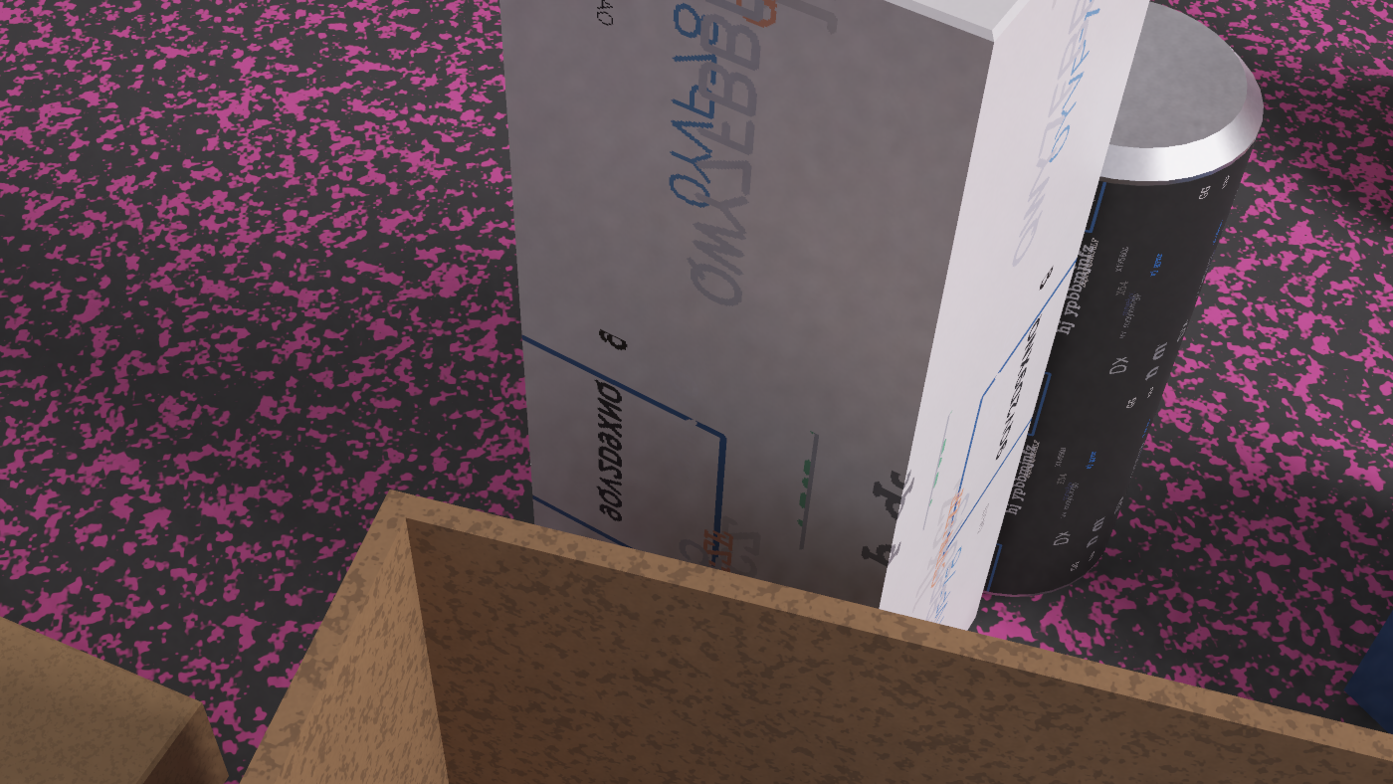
distance from camera to the surface at (497, 190): 473 mm
the surface at (264, 781) camera depth: 218 mm
farther from camera (the surface at (1292, 646) vs the surface at (626, 684)): the surface at (1292, 646)
Euclidean distance the surface at (626, 684) to the surface at (1006, 716): 61 mm
